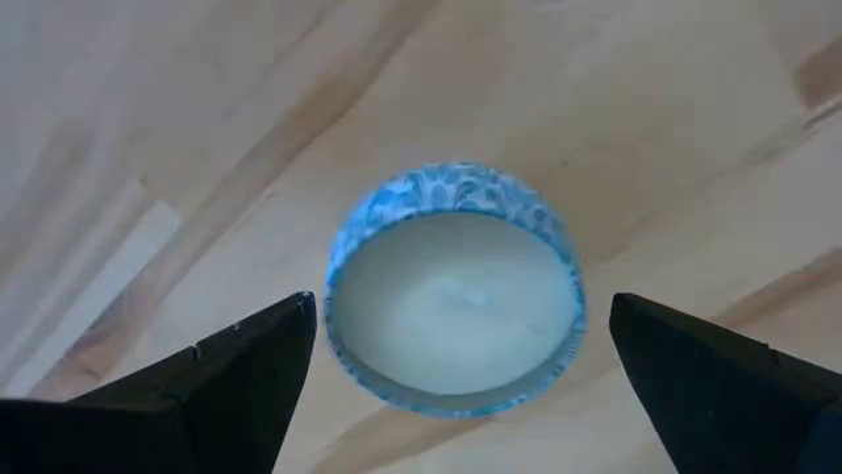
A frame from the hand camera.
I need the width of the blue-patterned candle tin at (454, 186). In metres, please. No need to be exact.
about 0.06 metres
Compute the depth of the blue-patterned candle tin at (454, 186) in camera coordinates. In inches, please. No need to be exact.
about 4 inches
